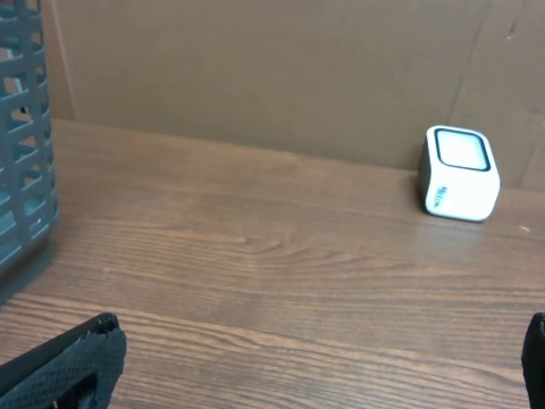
How far is the grey basket seen at (0,211) from me, looking through this camera (meters)? Round it. Answer in JSON.
Answer: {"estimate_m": 0.26}
Should the hand be moved left or right to match up with the grey basket seen at (0,211)? Answer in JSON.
Answer: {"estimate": "left"}
